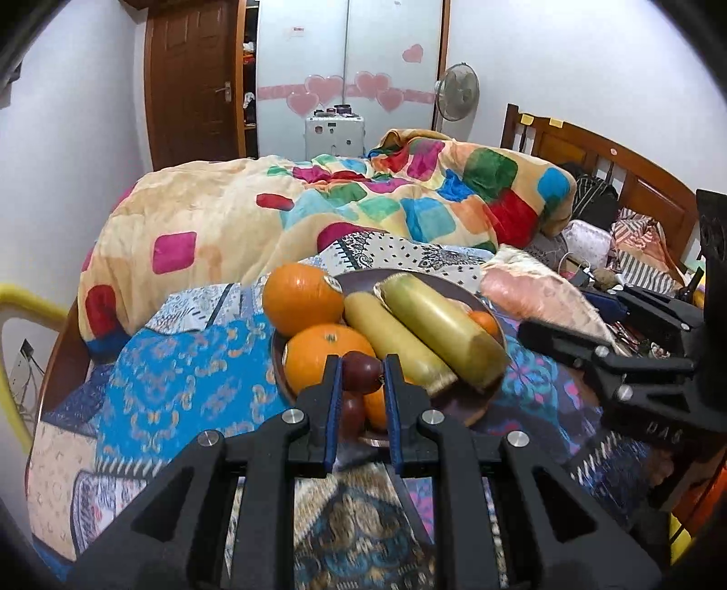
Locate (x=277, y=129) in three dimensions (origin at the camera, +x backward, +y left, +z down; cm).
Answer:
(-162.0, 60.0, -112.1)

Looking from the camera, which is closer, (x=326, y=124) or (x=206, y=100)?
(x=326, y=124)

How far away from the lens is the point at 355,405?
154mm

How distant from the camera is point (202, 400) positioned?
0.608 feet

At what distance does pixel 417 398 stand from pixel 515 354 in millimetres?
191

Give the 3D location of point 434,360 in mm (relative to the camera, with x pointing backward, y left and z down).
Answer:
(-184, -48, 47)

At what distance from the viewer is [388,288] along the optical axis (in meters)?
0.219

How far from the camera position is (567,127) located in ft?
3.094

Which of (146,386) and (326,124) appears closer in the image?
(146,386)

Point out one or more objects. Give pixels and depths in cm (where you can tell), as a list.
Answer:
- colourful quilt [363, 208]: 56.1 cm
- patterned blue cloth [181, 381]: 19.5 cm
- yellow padded rail [27, 308]
- small dark red fruit [361, 371]: 11.6 cm
- brown plate [458, 399]: 18.5 cm

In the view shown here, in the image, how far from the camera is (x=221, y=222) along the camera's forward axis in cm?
45.5

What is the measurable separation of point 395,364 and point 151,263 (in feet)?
1.617

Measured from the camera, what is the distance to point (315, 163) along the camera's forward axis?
93.7cm

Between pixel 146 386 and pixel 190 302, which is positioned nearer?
pixel 146 386

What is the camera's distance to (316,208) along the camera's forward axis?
47.3 centimetres

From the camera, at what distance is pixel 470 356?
0.173 metres

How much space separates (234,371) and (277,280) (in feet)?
0.286

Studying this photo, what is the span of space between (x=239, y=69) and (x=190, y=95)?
785 millimetres
